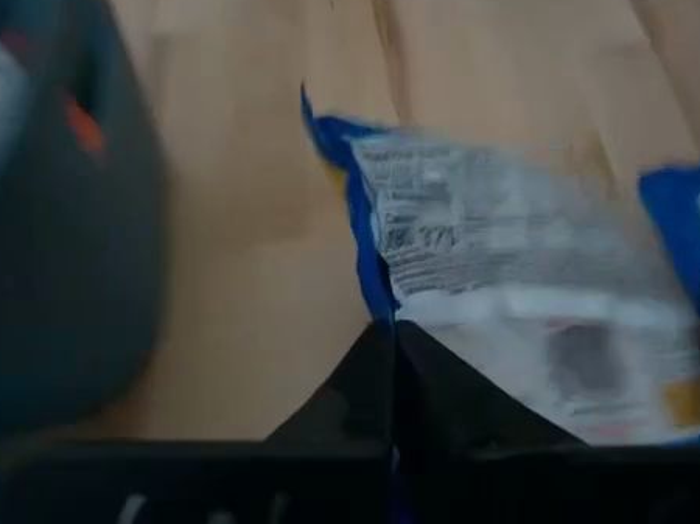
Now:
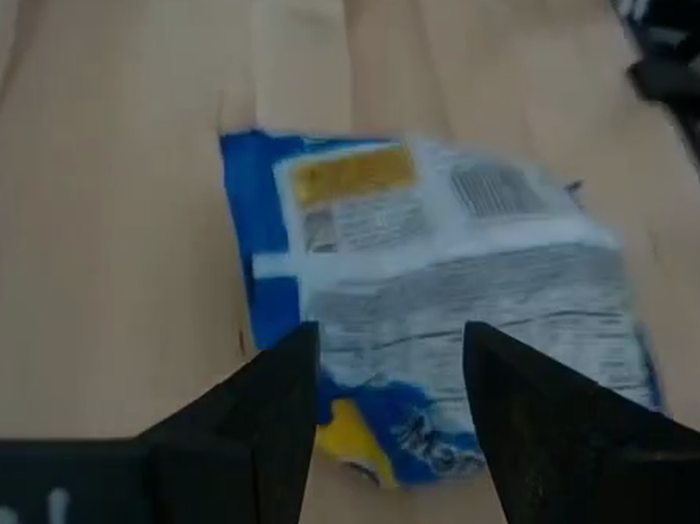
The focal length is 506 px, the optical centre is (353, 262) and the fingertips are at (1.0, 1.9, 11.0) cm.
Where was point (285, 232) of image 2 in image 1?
out of view
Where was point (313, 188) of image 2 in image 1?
out of view
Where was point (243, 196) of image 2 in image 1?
[673, 227]
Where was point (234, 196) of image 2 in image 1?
[664, 229]
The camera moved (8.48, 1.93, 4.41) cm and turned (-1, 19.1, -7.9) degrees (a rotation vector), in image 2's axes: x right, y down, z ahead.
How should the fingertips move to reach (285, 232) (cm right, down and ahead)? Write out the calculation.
Match in image 1: out of view, so can't triangulate
Depth by eye ≈ 14.6 cm
Right of the camera = (x − centre x) × depth ÷ focal length = (285 − 353) × 14.6 ÷ 506 = -2.0 cm
Down from the camera = (y − centre y) × depth ÷ focal length = (232 − 262) × 14.6 ÷ 506 = -0.9 cm
Offset = (right, down, depth) − fingertips = (-2.0, -0.9, 14.6) − (1.0, 1.9, 11.0) = (-3.0, -2.8, 3.6) cm
Between the fingers? no
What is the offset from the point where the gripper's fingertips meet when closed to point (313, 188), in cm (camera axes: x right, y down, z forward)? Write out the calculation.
Match in image 1: out of view, so can't triangulate
Depth by eye ≈ 15.2 cm
Right of the camera = (x − centre x) × depth ÷ focal length = (313 − 353) × 15.2 ÷ 506 = -1.2 cm
Down from the camera = (y − centre y) × depth ÷ focal length = (188 − 262) × 15.2 ÷ 506 = -2.2 cm
Offset = (right, down, depth) − fingertips = (-1.2, -2.2, 15.2) − (1.0, 1.9, 11.0) = (-2.2, -4.1, 4.2) cm
Between the fingers? no
